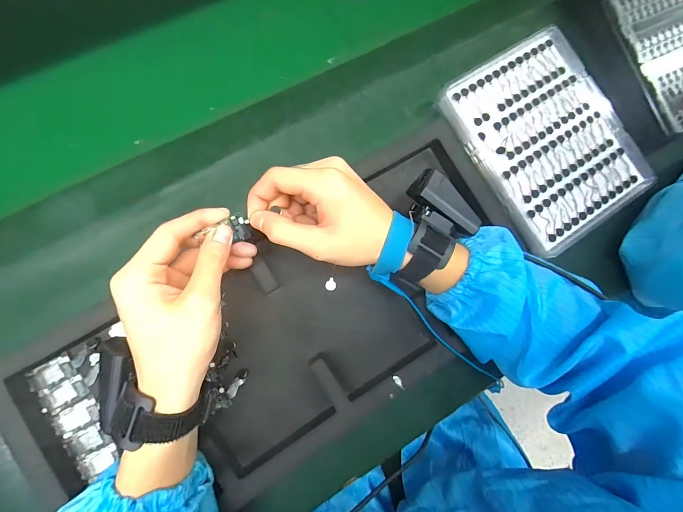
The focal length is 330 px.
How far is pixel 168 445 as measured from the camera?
0.23m

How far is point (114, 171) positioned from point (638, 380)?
0.48m

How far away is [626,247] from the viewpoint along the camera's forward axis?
369mm

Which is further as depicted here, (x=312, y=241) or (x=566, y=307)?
(x=566, y=307)

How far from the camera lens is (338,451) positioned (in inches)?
12.68

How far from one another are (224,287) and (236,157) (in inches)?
5.43

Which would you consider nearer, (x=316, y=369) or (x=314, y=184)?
(x=314, y=184)

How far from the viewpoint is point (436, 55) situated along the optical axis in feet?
1.29

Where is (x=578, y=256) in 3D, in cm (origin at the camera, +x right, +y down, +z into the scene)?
(30.3, 0.0, 42.1)

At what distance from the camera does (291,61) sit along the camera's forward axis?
376 millimetres

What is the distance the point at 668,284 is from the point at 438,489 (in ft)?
1.01

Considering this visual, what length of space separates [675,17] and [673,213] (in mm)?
253

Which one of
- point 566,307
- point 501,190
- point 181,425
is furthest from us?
point 501,190

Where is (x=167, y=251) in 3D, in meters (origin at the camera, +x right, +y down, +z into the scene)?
(-0.123, -0.003, 0.235)

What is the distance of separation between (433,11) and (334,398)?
45.7 cm

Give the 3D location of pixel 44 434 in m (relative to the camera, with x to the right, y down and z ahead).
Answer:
(-0.255, 0.153, 0.287)

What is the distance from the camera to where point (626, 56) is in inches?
14.85

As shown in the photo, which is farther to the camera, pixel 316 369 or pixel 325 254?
pixel 316 369

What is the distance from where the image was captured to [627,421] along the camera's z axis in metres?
0.23

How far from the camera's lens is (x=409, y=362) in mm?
325

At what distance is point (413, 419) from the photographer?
342mm

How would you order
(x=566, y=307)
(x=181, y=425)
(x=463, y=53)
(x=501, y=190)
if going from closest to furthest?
(x=181, y=425), (x=566, y=307), (x=501, y=190), (x=463, y=53)

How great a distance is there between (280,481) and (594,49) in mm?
597
